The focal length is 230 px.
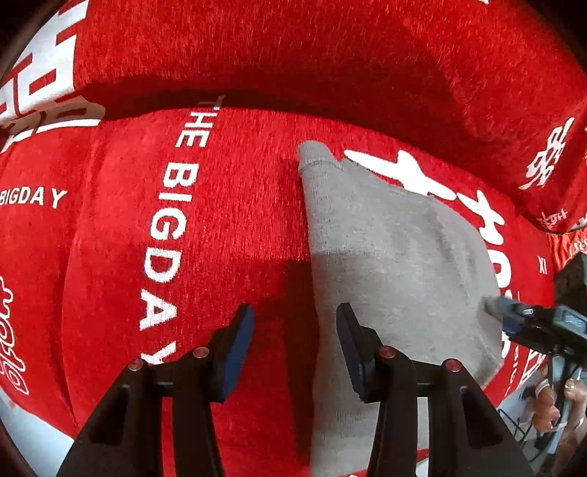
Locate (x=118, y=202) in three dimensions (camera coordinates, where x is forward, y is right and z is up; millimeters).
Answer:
(160, -164, 42)

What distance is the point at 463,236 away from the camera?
0.610 feet

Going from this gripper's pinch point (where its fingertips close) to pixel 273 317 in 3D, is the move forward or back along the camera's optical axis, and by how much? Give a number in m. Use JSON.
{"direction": "forward", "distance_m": 0.036}

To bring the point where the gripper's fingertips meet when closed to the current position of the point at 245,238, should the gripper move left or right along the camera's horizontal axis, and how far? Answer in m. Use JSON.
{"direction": "left", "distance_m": 0.039}

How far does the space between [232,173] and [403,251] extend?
157 mm

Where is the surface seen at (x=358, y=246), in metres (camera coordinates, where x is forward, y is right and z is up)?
(0.145, 0.042, 0.001)

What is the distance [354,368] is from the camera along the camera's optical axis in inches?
3.15

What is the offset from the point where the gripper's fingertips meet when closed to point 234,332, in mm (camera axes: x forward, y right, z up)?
(-38, -26, -2)

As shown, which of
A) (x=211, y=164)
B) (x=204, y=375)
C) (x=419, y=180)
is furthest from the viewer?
(x=419, y=180)

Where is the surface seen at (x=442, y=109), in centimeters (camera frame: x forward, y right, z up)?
(16.5, 15.5, 14.5)

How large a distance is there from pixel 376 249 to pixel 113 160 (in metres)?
0.269

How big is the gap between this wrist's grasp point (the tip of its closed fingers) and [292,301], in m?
0.043

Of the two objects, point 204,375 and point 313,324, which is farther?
point 313,324

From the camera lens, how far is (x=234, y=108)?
200mm

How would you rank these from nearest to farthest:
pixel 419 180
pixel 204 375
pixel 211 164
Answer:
pixel 204 375
pixel 211 164
pixel 419 180

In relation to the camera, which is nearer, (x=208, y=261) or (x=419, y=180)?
(x=208, y=261)

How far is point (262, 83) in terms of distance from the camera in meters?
0.169

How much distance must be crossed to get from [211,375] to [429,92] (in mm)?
267

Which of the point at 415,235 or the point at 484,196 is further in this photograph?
the point at 484,196

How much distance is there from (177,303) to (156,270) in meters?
0.032

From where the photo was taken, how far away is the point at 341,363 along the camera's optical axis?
0.116 m

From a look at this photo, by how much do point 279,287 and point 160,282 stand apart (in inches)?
3.78

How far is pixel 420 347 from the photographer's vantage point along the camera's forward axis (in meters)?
0.132

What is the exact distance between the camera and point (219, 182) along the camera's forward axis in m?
0.182

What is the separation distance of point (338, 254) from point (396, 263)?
0.165ft

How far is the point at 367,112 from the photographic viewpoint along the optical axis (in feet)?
0.660

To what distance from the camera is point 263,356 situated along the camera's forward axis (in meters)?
0.156
